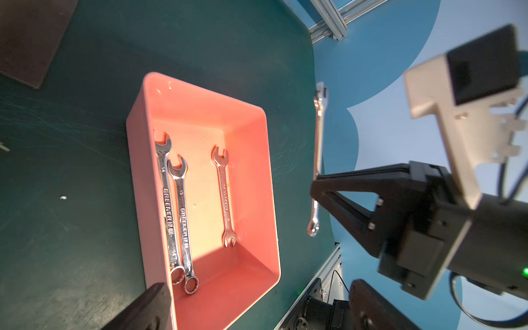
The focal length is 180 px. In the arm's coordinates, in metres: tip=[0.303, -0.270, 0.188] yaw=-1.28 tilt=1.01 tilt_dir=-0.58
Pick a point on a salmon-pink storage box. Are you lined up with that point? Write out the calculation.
Salmon-pink storage box: pixel (204, 119)
Spot straight below the gripper: (146, 233)
Offset right in the image ≈ 0.064 m
Offset up in the image ≈ 0.135 m
Image right, in the arm's axes = (cos(yaw), sin(yaw)) = (cos(-1.28), sin(-1.28)) = (0.287, -0.958)
Image up, in the arm's axes = (-sin(yaw), cos(yaw)) = (0.958, 0.287)
Move = offset right * image right + offset up * image up = 0.064 * (0.287, -0.958) + 0.135 * (0.958, 0.287) = (0.148, -0.023) m
Goal = tip + move = (0.303, -0.270) + (0.148, -0.023) = (0.451, -0.293) m
Length of the move = sqrt(0.148^2 + (-0.023)^2) = 0.150 m
Lined up (within 0.02 m)? 0.150 >= 0.02, so no
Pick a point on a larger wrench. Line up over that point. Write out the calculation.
Larger wrench: pixel (162, 148)
Spot straight below the gripper: (146, 233)
Offset right in the image ≈ 0.016 m
Offset up in the image ≈ 0.090 m
Image right, in the arm's axes = (cos(yaw), sin(yaw)) = (cos(-1.28), sin(-1.28)) = (0.287, -0.958)
Image up, in the arm's axes = (-sin(yaw), cos(yaw)) = (0.958, 0.287)
Move = offset right * image right + offset up * image up = 0.016 * (0.287, -0.958) + 0.090 * (0.958, 0.287) = (0.091, 0.011) m
Goal = tip + move = (0.303, -0.270) + (0.091, 0.011) = (0.394, -0.259) m
Length of the move = sqrt(0.091^2 + 0.011^2) = 0.092 m
Already lined up (within 0.02 m)? 0.092 >= 0.02, so no
